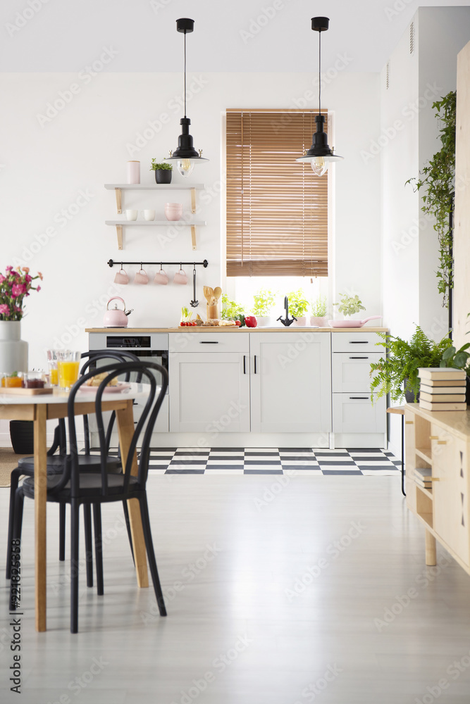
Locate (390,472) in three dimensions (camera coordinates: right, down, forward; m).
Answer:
(1.04, 0.80, 4.38)

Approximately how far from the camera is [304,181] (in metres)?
5.59

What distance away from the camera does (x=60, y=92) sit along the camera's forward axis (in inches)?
215

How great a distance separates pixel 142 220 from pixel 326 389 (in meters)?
2.08

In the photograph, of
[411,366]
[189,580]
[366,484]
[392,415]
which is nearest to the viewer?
[189,580]

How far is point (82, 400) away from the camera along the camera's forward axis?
7.19 feet

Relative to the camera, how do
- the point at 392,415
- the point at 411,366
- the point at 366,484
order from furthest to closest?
the point at 392,415, the point at 366,484, the point at 411,366

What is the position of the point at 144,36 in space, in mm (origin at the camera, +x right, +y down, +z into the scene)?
(-639, -2235, 4641)

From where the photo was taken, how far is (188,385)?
16.7ft

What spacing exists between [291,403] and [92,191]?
7.96 ft

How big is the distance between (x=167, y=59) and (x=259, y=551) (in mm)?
3894

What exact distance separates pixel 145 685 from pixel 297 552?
1168 mm

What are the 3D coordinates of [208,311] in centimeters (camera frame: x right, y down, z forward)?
(-22, -33, 534)

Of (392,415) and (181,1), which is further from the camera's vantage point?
(392,415)

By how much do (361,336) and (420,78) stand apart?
1.86 metres

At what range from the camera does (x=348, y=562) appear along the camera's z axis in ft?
9.09

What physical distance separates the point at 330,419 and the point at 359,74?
9.38 ft

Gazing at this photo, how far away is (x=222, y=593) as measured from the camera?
2.47 meters

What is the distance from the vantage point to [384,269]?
5379 millimetres

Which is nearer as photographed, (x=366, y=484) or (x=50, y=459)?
(x=50, y=459)

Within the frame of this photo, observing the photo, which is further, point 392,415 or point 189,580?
point 392,415

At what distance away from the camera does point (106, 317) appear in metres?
5.21

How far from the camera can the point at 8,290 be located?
2672 millimetres
